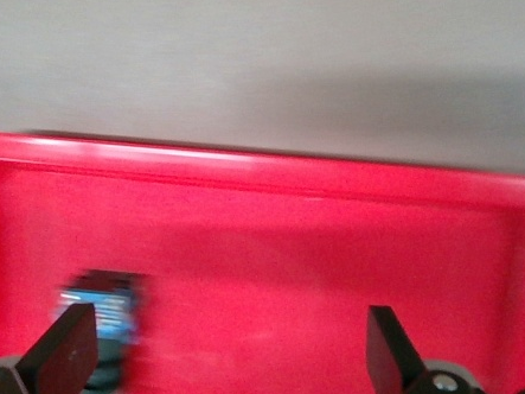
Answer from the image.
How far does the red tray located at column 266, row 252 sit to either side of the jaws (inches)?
0.5 inches to the right
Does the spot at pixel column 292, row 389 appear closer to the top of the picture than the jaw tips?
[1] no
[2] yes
1
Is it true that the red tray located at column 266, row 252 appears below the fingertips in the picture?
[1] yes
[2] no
2
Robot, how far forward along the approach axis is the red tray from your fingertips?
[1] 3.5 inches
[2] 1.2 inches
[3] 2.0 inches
1
